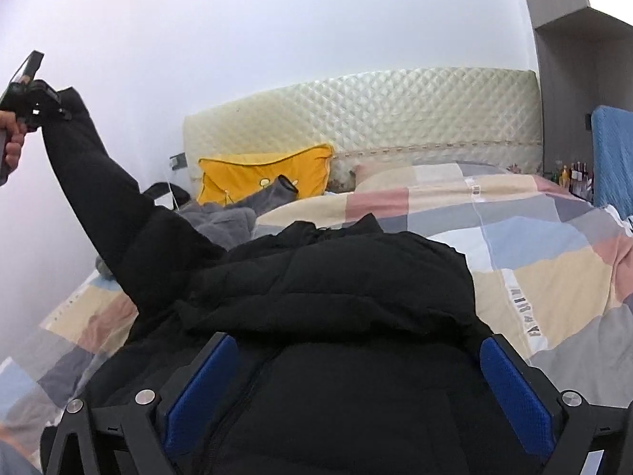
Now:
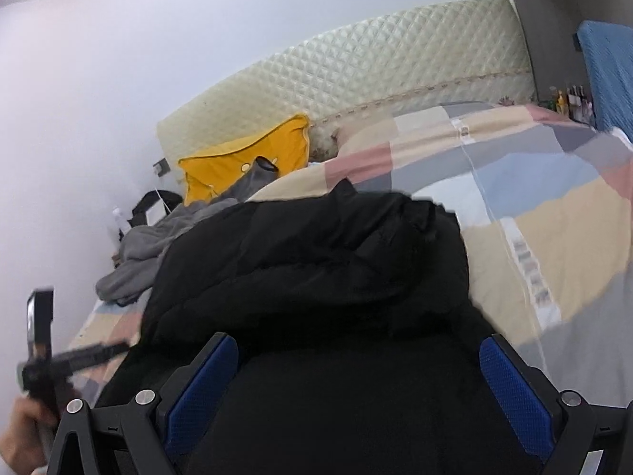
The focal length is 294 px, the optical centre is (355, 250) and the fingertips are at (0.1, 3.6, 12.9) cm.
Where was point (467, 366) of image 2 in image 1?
[469, 368]
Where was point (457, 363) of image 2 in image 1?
[460, 366]
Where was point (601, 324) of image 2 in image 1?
[580, 354]
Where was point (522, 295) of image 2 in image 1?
[517, 328]
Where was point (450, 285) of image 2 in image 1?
[460, 303]
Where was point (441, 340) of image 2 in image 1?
[446, 347]
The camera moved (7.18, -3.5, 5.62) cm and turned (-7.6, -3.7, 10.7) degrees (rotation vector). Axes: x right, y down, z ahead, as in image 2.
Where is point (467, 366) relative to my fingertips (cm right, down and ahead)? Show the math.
In image 1: (469, 368)
Lens distortion: significant, but it mostly cancels in the depth
Without the rotation = (469, 368) rotated by (7.6, 3.7, -10.7) degrees = (503, 303)
Disparity in y = 303 − 366 = -63 px
Pixels from centre = 303 − 250 = 53 px
Depth = (focal length × move down − pixels from centre × move ahead) ÷ disparity = (294 × (-3.5) − 53 × 5.62) ÷ (-63) = (-1029 − 297.86) ÷ (-63) = -1326.86 ÷ (-63) = 21.1 cm
Right of the camera ≈ 9.0 cm
Down from the camera ≈ 9.3 cm
Offset = (right, down, depth) − fingertips = (9.0, 9.3, 21.1) − (0.1, 3.6, 12.9) = (8.9, 5.7, 8.2) cm
Would closing now pinch that exact spot? no
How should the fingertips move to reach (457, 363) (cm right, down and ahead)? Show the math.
In image 1: (460, 366)
Lens distortion: significant, but it mostly cancels in the depth
Without the rotation = (460, 366) rotated by (7.6, 3.7, -10.7) degrees = (494, 303)
Disparity in y = 303 − 363 = -60 px
Pixels from centre = 303 − 250 = 53 px
Depth = (focal length × move down − pixels from centre × move ahead) ÷ disparity = (294 × (-3.5) − 53 × 5.62) ÷ (-60) = (-1029 − 297.86) ÷ (-60) = -1326.86 ÷ (-60) = 22.1 cm
Right of the camera ≈ 8.5 cm
Down from the camera ≈ 9.5 cm
Offset = (right, down, depth) − fingertips = (8.5, 9.5, 22.1) − (0.1, 3.6, 12.9) = (8.4, 5.9, 9.2) cm
Would closing now pinch that exact spot? no
